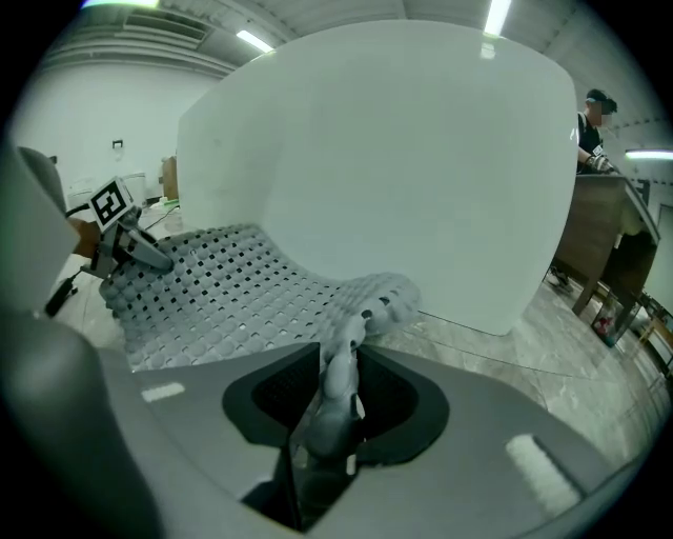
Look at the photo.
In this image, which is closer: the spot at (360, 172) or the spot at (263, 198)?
spot at (360, 172)
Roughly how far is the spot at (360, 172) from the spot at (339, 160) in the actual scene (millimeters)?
45
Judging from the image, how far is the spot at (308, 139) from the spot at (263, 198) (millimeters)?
176
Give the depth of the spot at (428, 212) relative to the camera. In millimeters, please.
236
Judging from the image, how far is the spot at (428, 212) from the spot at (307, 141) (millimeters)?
260
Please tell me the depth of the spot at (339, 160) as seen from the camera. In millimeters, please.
254
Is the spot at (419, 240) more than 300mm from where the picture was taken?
no
